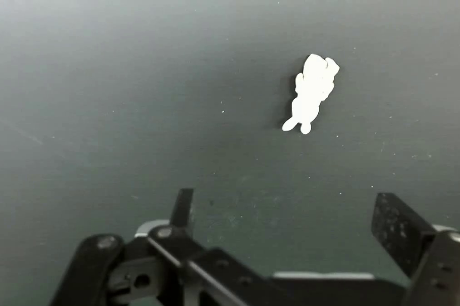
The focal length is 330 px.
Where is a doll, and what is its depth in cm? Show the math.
Position in the image: (309, 93)
Endpoints: (300, 131), (321, 57)
Span in pixels = √((321 - 300)² + (131 - 57)²) = 77 px
Real span ≈ 9.3 cm
Distance from the camera = focal length · real span / span in pixels = 330 · 9.3 / 77 = 39.9 cm
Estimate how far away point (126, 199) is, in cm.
51.2
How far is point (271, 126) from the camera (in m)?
0.45
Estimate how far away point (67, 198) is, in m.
0.51
